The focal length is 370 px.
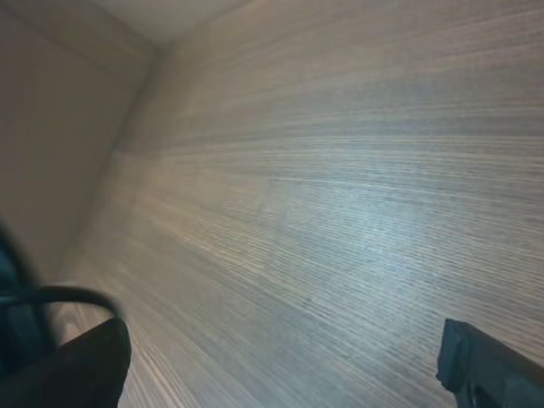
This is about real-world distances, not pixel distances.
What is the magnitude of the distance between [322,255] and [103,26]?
2.583ft

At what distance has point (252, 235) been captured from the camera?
0.37 meters

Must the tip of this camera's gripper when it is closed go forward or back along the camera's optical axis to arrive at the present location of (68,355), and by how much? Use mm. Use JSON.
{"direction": "back", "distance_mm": 23}

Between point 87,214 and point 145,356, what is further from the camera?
point 87,214

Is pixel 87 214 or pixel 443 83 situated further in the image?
pixel 87 214

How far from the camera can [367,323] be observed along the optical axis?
0.795ft

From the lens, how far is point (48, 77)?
0.77 meters

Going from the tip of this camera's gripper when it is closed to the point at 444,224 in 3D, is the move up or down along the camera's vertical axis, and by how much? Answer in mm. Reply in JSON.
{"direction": "up", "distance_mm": 21}

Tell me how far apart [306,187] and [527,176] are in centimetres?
17.5

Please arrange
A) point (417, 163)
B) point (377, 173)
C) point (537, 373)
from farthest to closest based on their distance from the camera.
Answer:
point (377, 173)
point (417, 163)
point (537, 373)

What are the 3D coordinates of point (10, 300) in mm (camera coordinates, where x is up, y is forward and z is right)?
(-40, 155, -107)

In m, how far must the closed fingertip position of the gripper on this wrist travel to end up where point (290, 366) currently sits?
0.20

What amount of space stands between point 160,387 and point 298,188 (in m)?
0.26

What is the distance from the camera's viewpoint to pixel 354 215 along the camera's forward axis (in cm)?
28.2

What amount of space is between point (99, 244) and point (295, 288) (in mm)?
520

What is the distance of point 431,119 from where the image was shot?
0.26 meters

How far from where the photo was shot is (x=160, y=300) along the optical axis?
456mm

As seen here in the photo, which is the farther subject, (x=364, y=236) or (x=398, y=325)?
(x=364, y=236)

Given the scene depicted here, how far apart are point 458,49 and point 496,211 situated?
5.20 inches

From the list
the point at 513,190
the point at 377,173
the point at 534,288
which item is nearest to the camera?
the point at 534,288

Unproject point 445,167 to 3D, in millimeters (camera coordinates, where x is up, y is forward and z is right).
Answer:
(25, 239, 116)

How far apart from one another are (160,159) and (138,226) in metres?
0.12

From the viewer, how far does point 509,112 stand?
220mm

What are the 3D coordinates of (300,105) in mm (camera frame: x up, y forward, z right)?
(102, 383, 31)

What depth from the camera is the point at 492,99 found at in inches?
9.10

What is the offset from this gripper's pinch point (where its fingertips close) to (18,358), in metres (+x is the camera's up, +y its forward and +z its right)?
(-0.027, 0.055, -0.105)

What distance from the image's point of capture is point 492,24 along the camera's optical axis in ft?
0.82
